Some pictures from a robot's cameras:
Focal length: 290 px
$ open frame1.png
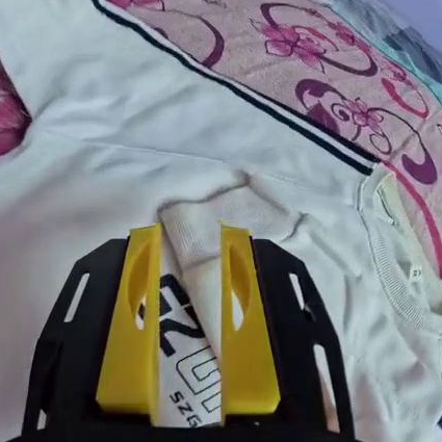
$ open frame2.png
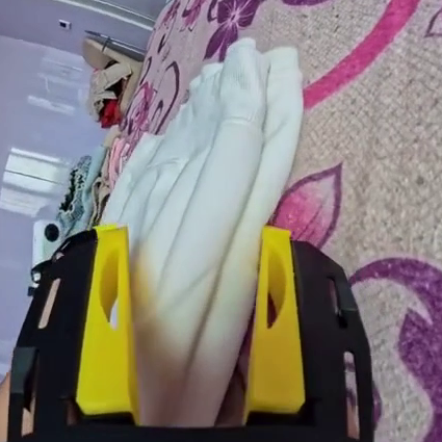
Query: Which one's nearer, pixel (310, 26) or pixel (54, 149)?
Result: pixel (310, 26)
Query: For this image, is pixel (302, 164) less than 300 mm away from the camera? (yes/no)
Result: Yes
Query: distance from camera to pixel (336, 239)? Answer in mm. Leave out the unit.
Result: 119
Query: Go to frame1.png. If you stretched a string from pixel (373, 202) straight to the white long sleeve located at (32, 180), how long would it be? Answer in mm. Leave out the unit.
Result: 304
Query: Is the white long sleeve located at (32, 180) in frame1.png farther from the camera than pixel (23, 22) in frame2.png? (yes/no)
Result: No
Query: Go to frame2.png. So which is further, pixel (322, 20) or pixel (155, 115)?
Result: pixel (155, 115)
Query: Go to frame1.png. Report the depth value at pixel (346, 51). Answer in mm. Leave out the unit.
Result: 452
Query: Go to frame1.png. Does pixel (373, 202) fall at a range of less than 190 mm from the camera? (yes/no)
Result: No
